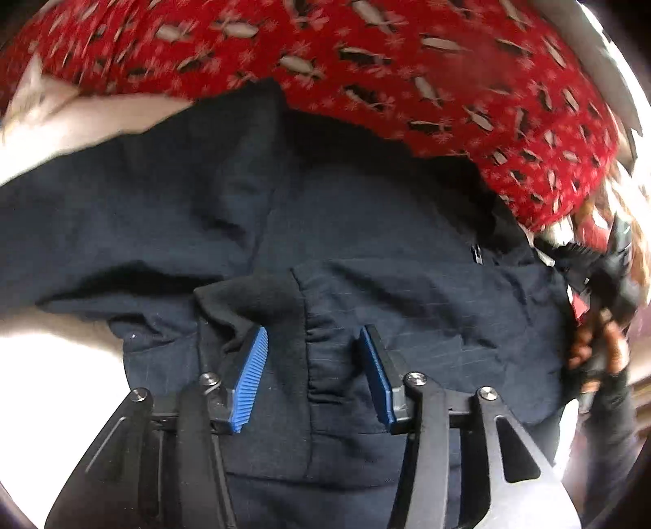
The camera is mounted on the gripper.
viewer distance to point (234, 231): 13 cm
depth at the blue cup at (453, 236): no blue cup visible
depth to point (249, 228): 13 cm
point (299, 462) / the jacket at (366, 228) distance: 14 cm
